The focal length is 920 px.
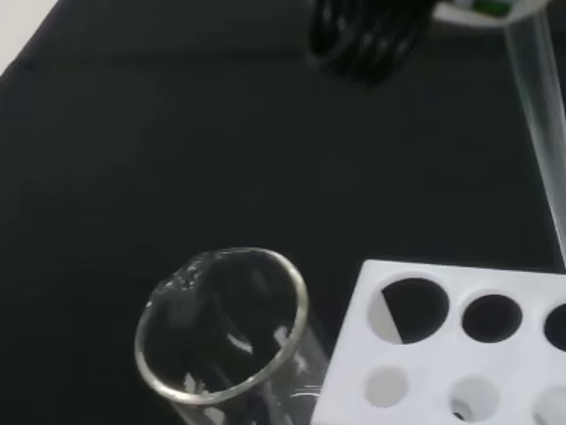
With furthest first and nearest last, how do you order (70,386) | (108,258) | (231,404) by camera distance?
(108,258)
(70,386)
(231,404)

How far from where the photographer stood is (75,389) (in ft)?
1.57

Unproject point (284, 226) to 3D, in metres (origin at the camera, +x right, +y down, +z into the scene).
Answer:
(0.001, 0.008, 0.506)

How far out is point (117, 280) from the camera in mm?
520

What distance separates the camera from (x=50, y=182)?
0.60 m

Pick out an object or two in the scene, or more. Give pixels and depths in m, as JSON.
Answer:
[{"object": "rod", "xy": [553, 146], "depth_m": 0.188}, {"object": "rack", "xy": [565, 413], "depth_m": 0.292}]

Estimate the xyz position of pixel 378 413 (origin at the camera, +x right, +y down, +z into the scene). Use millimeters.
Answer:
(32, 67, 310)

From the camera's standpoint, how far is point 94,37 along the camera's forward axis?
69.9 cm

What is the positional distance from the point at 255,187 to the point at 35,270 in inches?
5.35

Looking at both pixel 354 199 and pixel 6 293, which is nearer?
pixel 354 199

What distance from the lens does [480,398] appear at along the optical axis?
310 millimetres

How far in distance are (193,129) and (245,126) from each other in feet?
0.12

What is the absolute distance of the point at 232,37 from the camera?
2.110 ft

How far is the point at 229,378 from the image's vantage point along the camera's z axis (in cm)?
38.6

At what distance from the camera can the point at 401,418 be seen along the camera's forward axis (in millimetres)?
306

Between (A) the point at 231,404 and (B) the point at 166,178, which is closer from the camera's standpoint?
(A) the point at 231,404

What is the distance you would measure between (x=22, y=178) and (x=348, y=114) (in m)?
0.22

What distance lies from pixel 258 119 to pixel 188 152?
0.157 ft
